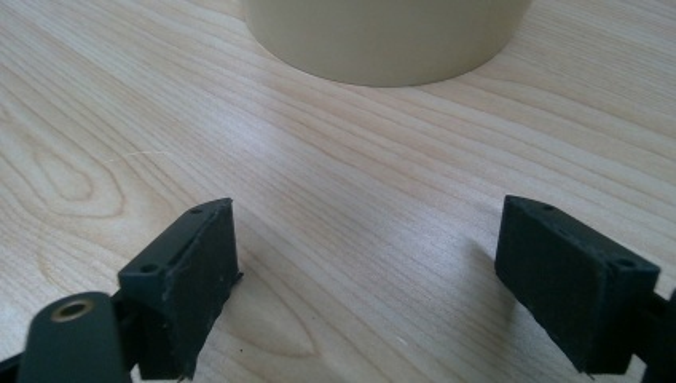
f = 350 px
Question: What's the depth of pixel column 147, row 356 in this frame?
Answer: 6.1 centimeters

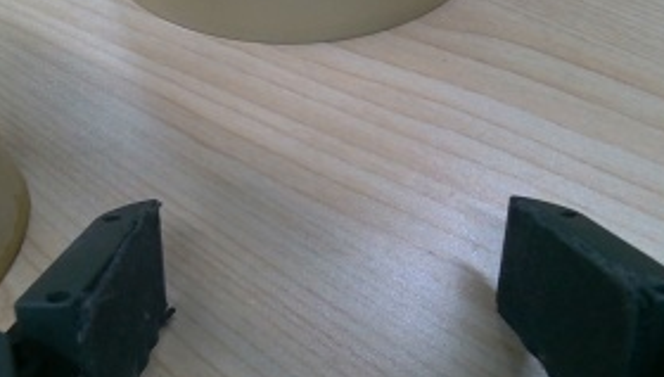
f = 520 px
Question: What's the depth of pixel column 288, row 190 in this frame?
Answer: 12.0 centimeters

